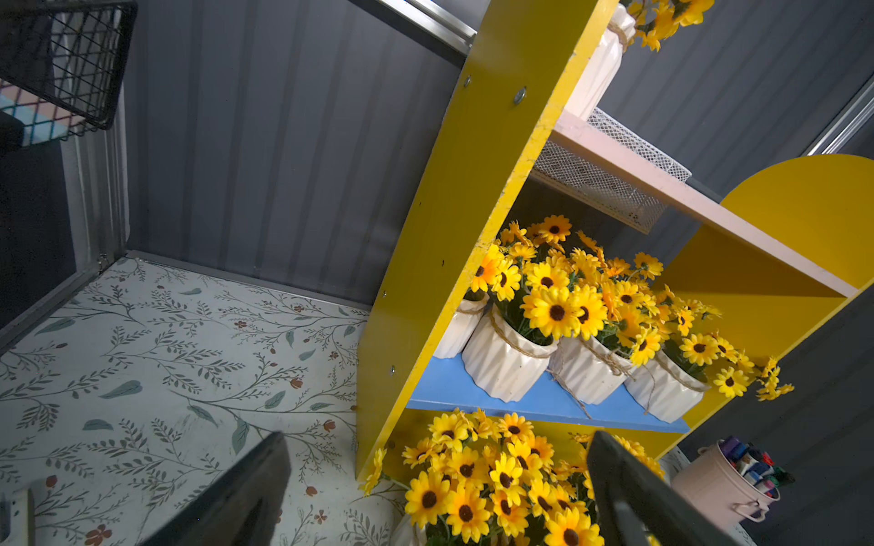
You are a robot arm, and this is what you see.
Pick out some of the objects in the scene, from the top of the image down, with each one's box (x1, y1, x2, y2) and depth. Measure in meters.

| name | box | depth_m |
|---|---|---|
| white flower pot | [564, 5, 635, 120] | 0.243 |
| yellow artificial flower | [470, 244, 503, 292] | 0.270 |
| yellow artificial flower | [634, 252, 663, 280] | 0.420 |
| yellow artificial flower | [524, 263, 569, 290] | 0.288 |
| yellow artificial flower | [521, 287, 583, 339] | 0.241 |
| white flower pot | [434, 294, 489, 359] | 0.345 |
| white flower pot | [462, 306, 558, 402] | 0.333 |
| yellow artificial flower | [679, 334, 718, 366] | 0.412 |
| white flower pot | [550, 337, 635, 404] | 0.402 |
| white flower pot | [625, 351, 710, 423] | 0.458 |
| yellow artificial flower | [713, 367, 748, 399] | 0.414 |
| yellow artificial flower | [429, 413, 468, 451] | 0.288 |
| pink metal bucket | [671, 445, 780, 530] | 0.528 |
| yellow artificial flower | [489, 453, 524, 505] | 0.267 |
| yellow artificial flower | [405, 469, 450, 529] | 0.258 |
| yellow artificial flower | [446, 485, 490, 543] | 0.248 |
| yellow artificial flower | [491, 491, 528, 536] | 0.250 |

